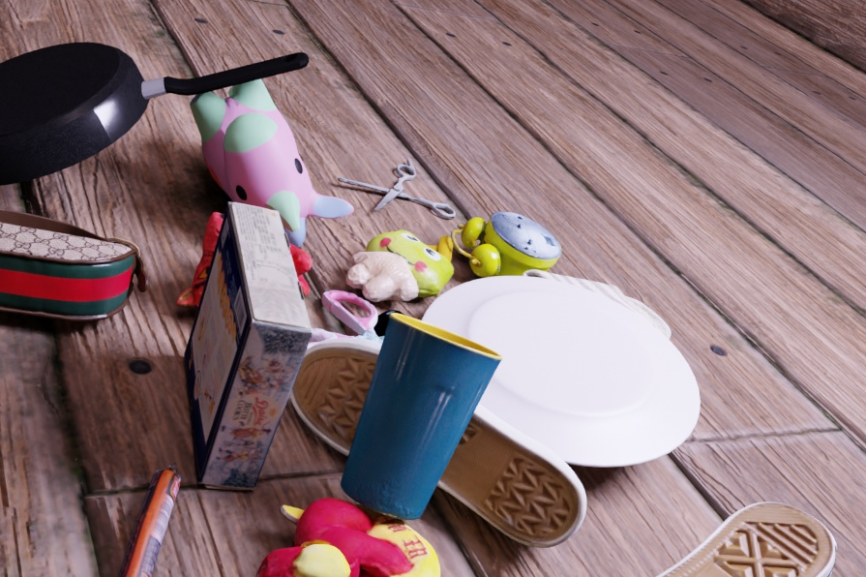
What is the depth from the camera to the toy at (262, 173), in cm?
88.0
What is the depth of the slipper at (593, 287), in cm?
86.4
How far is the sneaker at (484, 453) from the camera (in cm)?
66.0
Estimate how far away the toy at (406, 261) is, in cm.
85.6
